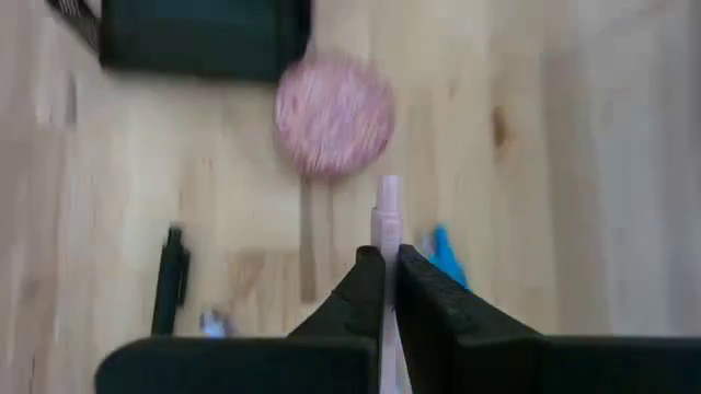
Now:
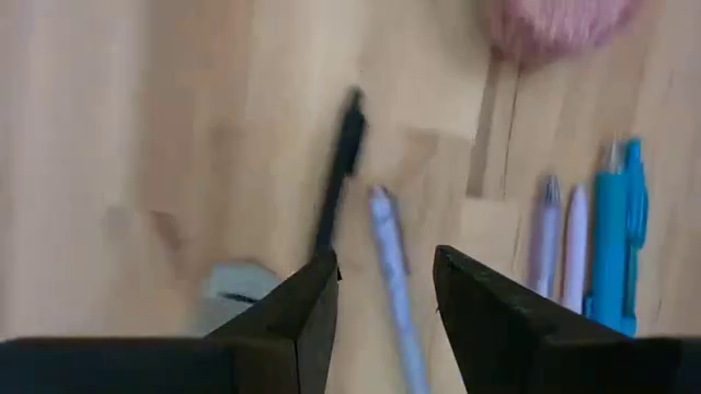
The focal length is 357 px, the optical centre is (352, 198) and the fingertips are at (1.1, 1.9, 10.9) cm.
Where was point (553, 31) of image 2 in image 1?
[323, 163]
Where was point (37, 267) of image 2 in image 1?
out of view
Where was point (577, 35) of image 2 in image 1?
[342, 162]
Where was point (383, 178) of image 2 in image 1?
[215, 301]
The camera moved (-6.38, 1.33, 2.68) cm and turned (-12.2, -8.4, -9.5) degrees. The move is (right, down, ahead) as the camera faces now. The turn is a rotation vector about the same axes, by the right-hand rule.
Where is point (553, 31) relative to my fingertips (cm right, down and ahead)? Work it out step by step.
Same point in image 1: (323, 163)
Lens distortion: small
Corrected for the turn = (323, 163) rotated by (12.2, 8.4, 9.5) degrees = (388, 83)
Parallax in x = 388 - 553 = -165 px
Pixels from centre = 388 - 352 = 36 px
Depth = (focal length * move right - pixels from centre * move ahead) / parallax = (357 * (-6.38) - 36 * 2.68) / (-165) = (-2277.66 - 96.48) / (-165) = -2374.14 / (-165) = 14.4 cm
Right of the camera ≈ 8.2 cm
Down from the camera ≈ -6.9 cm
From the fingertips = (right, down, depth) - fingertips = (8.2, -6.9, 14.4) - (1.1, 1.9, 10.9) = (7.1, -8.8, 3.5) cm
Would closing now pinch that exact spot? no
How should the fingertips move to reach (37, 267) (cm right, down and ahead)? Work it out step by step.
Same point in image 1: out of view, so can't triangulate
Depth ≈ 16.7 cm
Right of the camera ≈ -14.9 cm
Down from the camera ≈ 3.3 cm
From the fingertips = (right, down, depth) - fingertips = (-14.9, 3.3, 16.7) - (1.1, 1.9, 10.9) = (-16.0, 1.4, 5.8) cm
Would closing now pinch that exact spot? no
